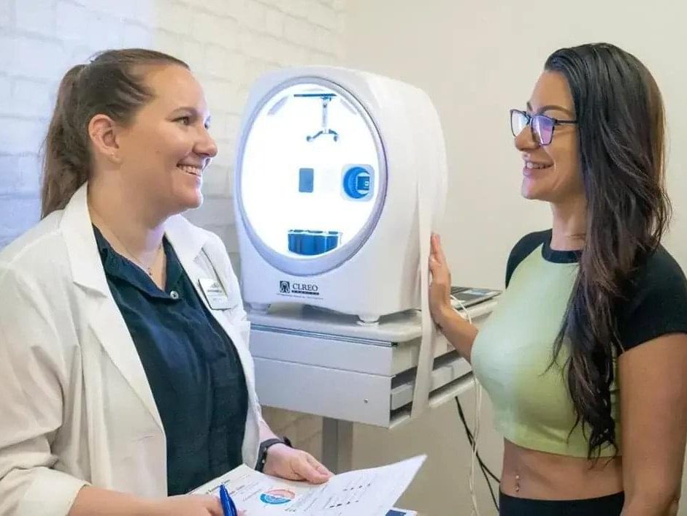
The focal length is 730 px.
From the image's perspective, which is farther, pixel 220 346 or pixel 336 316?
pixel 336 316

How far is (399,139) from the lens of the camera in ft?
5.03

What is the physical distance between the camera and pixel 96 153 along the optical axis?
1.22m

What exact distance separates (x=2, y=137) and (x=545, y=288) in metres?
1.07

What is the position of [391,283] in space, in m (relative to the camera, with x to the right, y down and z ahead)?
(0.10, 0.05, 1.54)

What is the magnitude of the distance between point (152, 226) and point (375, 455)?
64.1 inches

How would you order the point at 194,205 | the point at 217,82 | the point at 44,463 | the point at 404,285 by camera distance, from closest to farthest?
the point at 44,463, the point at 194,205, the point at 404,285, the point at 217,82

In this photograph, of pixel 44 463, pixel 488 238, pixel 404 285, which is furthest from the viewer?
pixel 488 238

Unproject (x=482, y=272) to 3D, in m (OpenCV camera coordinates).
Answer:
(0.46, 0.05, 2.41)

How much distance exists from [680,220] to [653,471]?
1157 mm

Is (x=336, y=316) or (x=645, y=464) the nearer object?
(x=645, y=464)

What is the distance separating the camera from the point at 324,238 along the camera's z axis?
5.43ft

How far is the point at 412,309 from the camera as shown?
1.67 meters

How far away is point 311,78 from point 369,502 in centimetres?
89

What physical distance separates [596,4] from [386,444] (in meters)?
1.60

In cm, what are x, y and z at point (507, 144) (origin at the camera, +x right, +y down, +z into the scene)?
(53, -36, 233)

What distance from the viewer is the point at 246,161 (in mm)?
1685

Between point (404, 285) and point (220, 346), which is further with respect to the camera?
point (404, 285)

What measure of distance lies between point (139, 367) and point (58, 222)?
26 cm

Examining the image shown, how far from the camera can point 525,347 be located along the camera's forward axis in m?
1.32

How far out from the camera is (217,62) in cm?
196

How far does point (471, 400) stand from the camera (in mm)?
2461

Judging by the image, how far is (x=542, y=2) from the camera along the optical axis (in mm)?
2250
